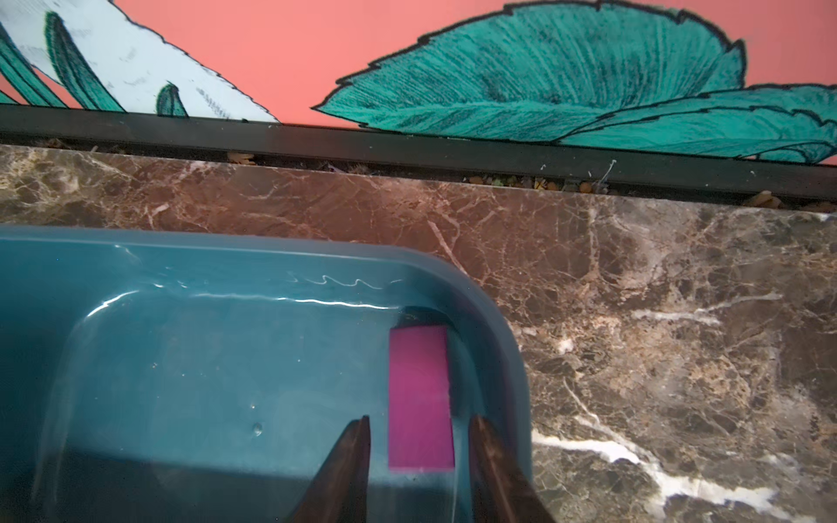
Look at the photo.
What's the left-right and up-down distance between where the gripper is pointing and the storage bin at 226,254? Tell me briefly. I'd say 7.3 centimetres left and 4.2 centimetres up.
How far is the storage bin at 226,254 in front of your fingers, counting only the gripper's forward direction? Tell me briefly. 3.9 centimetres ahead.
